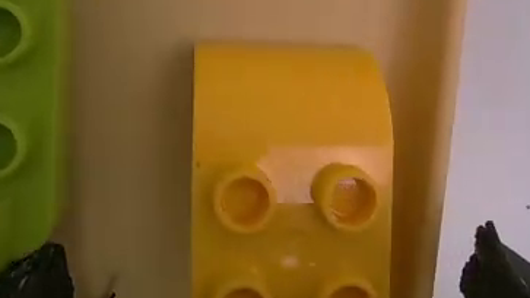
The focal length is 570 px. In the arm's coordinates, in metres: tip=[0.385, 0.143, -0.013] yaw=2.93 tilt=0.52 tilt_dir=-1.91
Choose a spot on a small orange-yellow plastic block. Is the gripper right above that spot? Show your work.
Small orange-yellow plastic block: at (292, 120)
Spot straight below the gripper: (260, 275)
Offset right in the image ≈ 0.005 m
Offset up in the image ≈ 0.026 m
Image right, in the arm's axes = (cos(yaw), sin(yaw)) = (cos(2.93), sin(2.93)) = (-0.978, 0.210)
Image up, in the arm's axes = (-sin(yaw), cos(yaw)) = (-0.210, -0.978)
Move = offset right × image right + offset up × image up = 0.005 × (-0.978, 0.210) + 0.026 × (-0.210, -0.978) = (-0.010, -0.024) m
Goal = tip + move = (0.385, 0.143) + (-0.010, -0.024) = (0.375, 0.119) m
Distance to move = √((-0.010)² + (-0.024)²) = 0.026 m
Lined up (within 0.02 m)? 0.026 ≥ 0.02, so no
